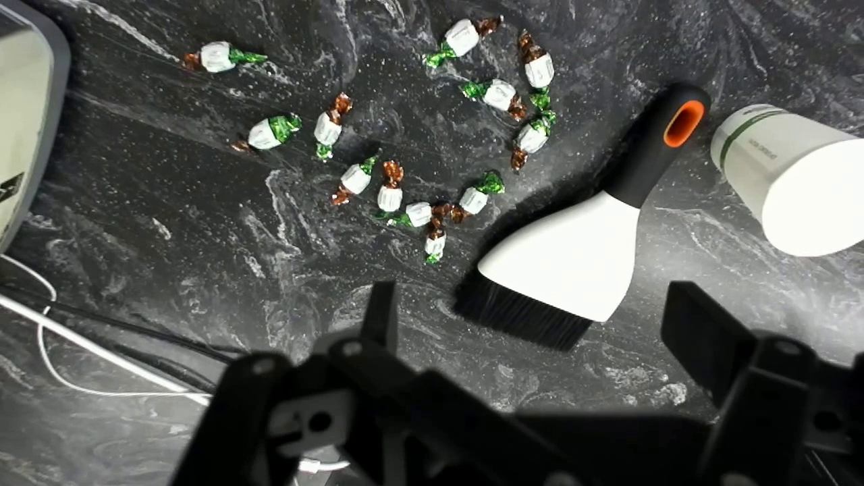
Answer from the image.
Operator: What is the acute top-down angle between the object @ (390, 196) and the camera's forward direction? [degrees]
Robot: 7 degrees
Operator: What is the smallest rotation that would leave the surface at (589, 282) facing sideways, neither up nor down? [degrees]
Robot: 89 degrees
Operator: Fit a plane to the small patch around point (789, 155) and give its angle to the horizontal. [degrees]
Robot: 82 degrees
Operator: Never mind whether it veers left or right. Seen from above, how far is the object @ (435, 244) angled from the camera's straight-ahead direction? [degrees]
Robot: 1 degree
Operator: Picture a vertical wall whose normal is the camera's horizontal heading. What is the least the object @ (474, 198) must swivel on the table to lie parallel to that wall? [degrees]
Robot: 35 degrees
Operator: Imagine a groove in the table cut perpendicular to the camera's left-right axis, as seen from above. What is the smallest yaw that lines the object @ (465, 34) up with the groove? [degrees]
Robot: 54 degrees
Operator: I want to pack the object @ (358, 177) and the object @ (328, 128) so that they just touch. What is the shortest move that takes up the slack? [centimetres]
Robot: 1.7 cm
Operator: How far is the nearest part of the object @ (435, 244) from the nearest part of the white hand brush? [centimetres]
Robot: 3.4 cm
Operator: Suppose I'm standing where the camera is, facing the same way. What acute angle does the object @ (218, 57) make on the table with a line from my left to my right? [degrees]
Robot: 8 degrees
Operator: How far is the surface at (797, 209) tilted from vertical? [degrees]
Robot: 86 degrees
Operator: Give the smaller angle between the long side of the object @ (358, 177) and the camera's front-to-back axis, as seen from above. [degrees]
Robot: 45 degrees
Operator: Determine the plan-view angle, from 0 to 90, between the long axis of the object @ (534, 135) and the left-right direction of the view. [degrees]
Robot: 51 degrees
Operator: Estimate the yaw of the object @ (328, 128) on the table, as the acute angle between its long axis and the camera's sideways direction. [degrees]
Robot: 64 degrees
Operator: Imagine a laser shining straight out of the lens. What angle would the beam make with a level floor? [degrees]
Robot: 56 degrees
